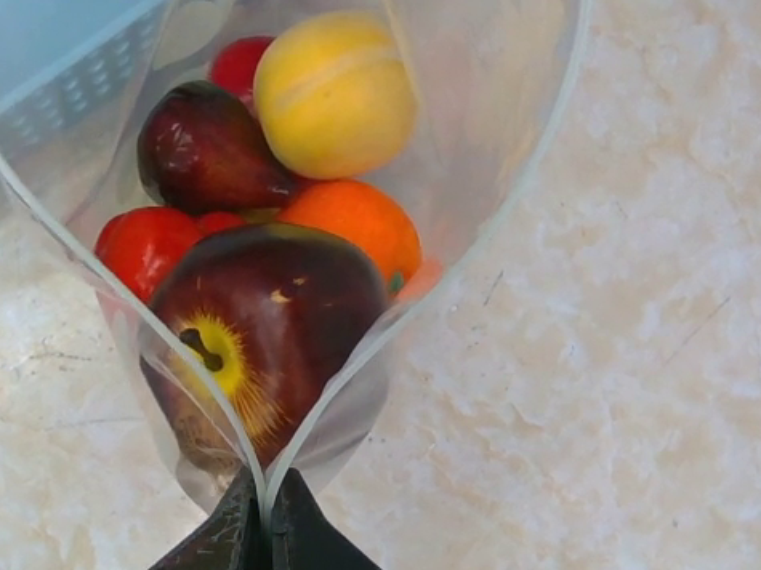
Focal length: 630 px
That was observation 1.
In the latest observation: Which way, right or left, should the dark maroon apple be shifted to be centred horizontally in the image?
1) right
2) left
1
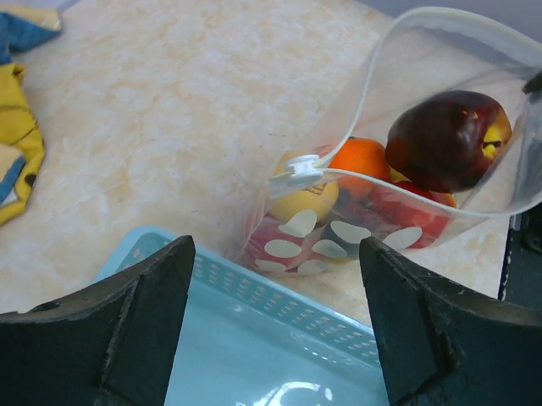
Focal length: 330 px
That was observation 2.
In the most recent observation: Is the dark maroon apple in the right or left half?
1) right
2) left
1
